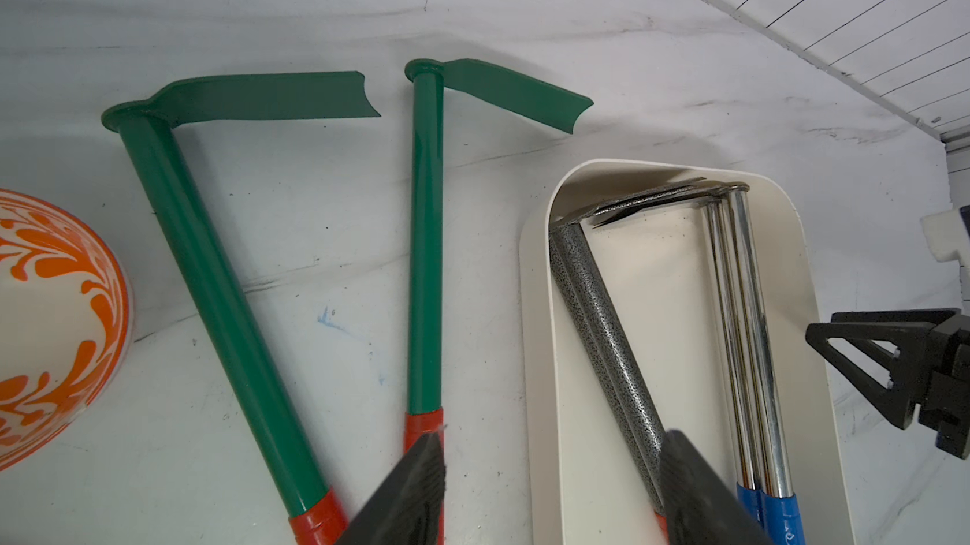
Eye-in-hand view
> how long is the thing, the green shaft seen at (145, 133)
22.4 centimeters
